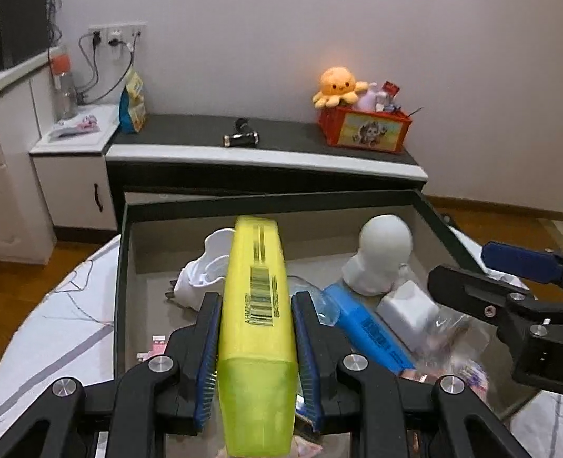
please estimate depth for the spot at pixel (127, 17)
That's 92.6 cm.
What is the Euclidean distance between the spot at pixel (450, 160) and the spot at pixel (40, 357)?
Just about 181.1 cm.
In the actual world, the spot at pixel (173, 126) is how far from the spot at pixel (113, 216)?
That's roughly 40.5 cm.
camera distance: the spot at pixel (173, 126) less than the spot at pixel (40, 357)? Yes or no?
No.
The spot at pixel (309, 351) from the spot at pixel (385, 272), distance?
Roughly 17.3 cm.
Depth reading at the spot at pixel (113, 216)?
The spot at pixel (113, 216) sits about 107.8 cm away.
